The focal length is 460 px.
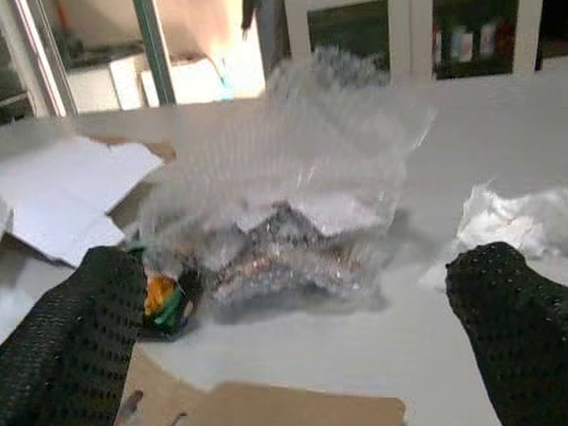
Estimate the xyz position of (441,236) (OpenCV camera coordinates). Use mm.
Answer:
(89, 14, 265)

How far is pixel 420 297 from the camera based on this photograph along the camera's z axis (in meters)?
0.22

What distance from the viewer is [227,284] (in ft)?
0.72

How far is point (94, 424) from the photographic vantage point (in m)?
0.07

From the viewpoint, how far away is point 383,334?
20.2 centimetres

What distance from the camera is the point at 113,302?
7.8 centimetres

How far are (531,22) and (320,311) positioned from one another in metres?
1.23

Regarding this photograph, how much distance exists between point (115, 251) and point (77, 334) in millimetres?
23

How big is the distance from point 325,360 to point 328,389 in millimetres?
16

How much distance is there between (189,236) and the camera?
0.23 m

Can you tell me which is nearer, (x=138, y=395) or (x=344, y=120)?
(x=138, y=395)

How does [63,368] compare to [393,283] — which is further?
[393,283]

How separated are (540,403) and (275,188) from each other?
0.593 feet

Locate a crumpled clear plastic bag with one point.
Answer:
(283, 210)

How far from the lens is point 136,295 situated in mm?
89

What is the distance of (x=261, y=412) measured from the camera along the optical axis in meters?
0.17

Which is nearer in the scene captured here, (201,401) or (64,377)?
(64,377)

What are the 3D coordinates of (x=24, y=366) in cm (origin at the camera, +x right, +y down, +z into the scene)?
(-3.4, 2.0, 5.9)
